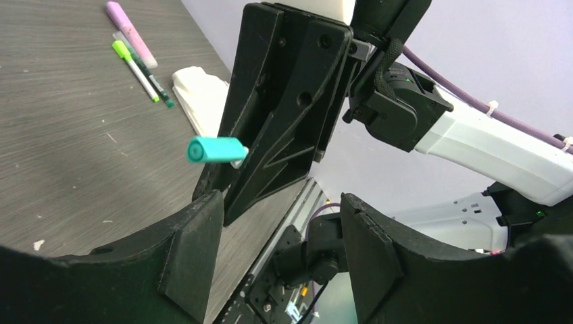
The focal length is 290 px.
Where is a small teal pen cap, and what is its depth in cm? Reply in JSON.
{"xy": [209, 150], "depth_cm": 13.2}
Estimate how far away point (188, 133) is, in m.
0.489
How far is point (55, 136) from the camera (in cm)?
32.2
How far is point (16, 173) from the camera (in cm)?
27.9
